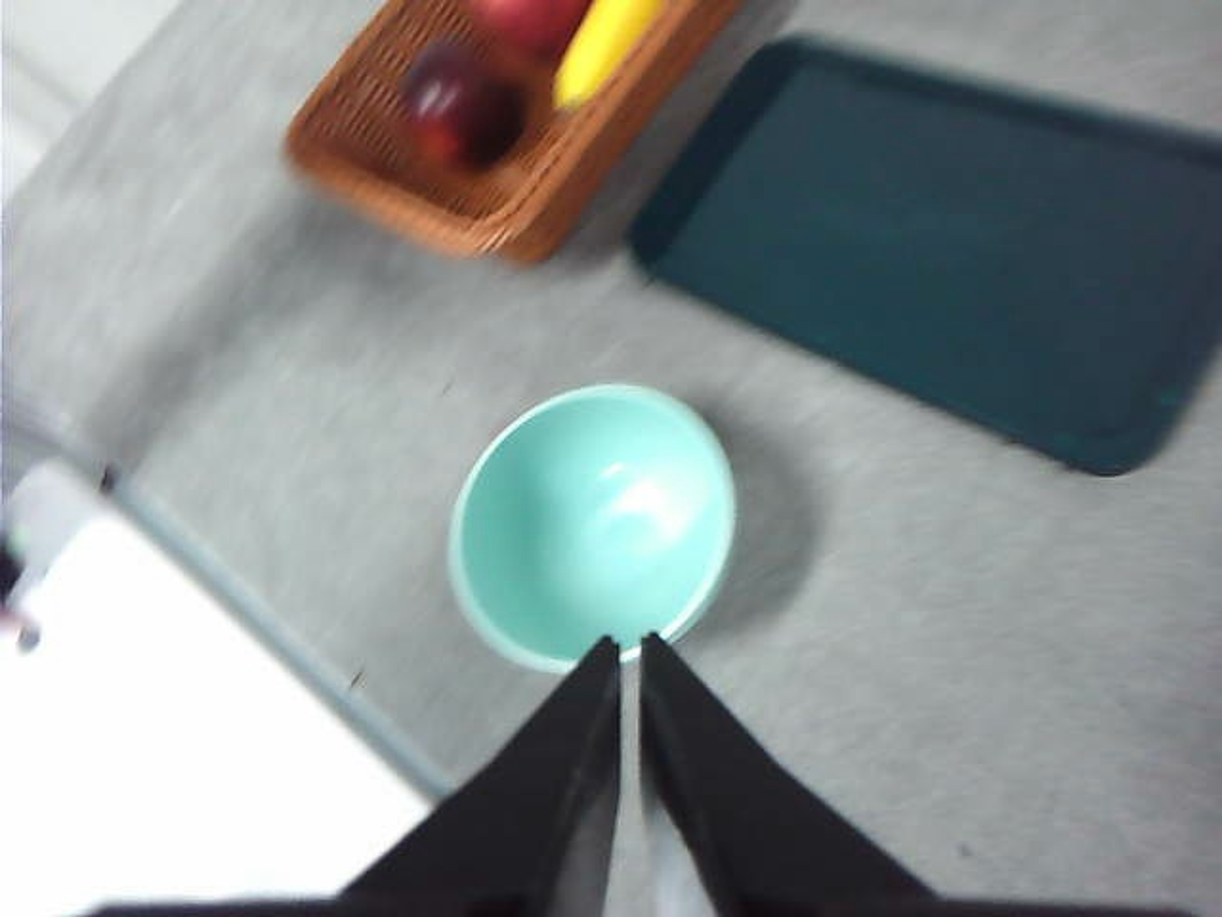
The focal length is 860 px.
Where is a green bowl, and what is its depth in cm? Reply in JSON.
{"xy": [592, 530], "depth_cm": 40.0}
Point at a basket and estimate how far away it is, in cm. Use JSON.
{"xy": [516, 209], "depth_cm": 41.7}
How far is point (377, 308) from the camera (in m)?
0.507
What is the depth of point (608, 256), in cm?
46.3
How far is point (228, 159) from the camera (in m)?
0.613
